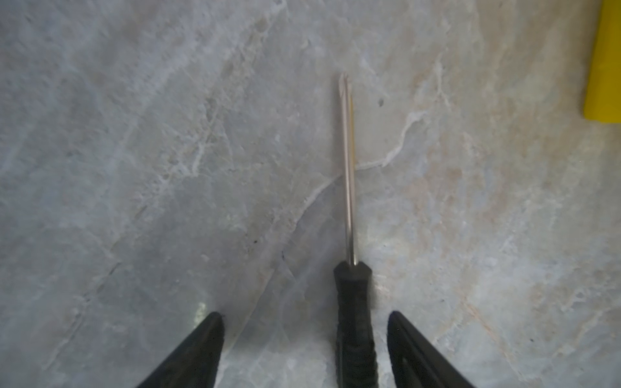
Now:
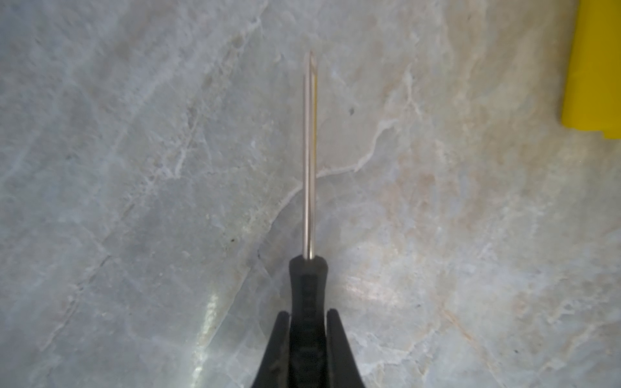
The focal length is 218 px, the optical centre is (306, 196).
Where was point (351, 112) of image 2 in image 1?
[381, 103]
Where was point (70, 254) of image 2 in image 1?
[74, 262]
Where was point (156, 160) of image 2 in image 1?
[171, 156]
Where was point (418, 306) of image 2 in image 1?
[442, 301]
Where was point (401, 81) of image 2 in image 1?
[431, 71]
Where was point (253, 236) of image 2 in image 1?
[277, 236]
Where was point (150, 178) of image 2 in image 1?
[165, 177]
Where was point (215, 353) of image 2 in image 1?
[236, 360]
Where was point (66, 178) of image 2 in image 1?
[67, 178]
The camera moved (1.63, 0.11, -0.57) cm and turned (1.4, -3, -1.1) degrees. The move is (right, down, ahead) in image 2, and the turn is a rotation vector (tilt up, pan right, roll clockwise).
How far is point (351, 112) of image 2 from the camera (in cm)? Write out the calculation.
Match in image 1: (381, 103)
Lens distortion: small
Corrected for the turn = (381, 103) rotated by (-1.4, 3, 1.1) degrees = (395, 109)
Disparity in x = 395 - 351 = 44 px
Pixels from centre = 395 - 306 = 89 px
Depth = (focal length × move right - pixels from centre × move ahead) / disparity = (218 × 1.63 - 89 × (-0.57)) / 44 = (355.34 - (-50.73)) / 44 = 406.07 / 44 = 9.2 cm
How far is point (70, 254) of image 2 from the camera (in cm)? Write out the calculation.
Match in image 1: (74, 262)
Lens distortion: small
Corrected for the turn = (74, 262) rotated by (-1.4, 3, 1.1) degrees = (94, 260)
Disparity in x = 94 - 70 = 24 px
Pixels from centre = 94 - 306 = -212 px
Depth = (focal length × move right - pixels from centre × move ahead) / disparity = (218 × 1.63 - (-212) × (-0.57)) / 24 = (355.34 - 120.84) / 24 = 234.5 / 24 = 9.8 cm
